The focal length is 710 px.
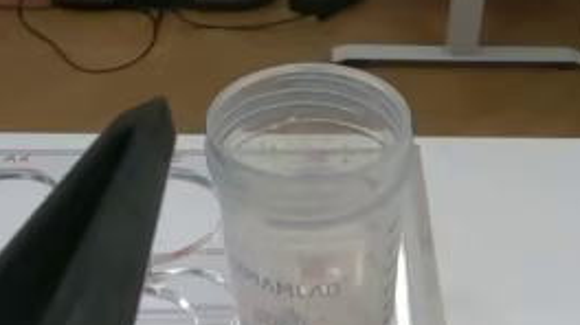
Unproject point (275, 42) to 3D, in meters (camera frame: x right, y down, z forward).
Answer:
(-0.029, -0.290, 1.734)

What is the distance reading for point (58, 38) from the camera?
1.782m

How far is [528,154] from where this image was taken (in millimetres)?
278

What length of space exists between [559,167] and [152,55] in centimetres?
151.5

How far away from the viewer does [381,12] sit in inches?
72.50

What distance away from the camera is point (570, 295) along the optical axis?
0.224 metres

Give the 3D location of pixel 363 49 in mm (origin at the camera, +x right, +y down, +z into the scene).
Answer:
(176, -263, 1644)

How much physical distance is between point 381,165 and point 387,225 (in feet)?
0.037

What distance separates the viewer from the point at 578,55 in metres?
1.607

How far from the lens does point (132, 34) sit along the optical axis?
5.844 feet

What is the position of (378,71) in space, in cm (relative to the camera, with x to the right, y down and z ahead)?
(20.8, -20.9, 161.7)

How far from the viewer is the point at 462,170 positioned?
274 millimetres

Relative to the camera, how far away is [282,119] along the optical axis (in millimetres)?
106

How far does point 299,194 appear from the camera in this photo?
9.7cm
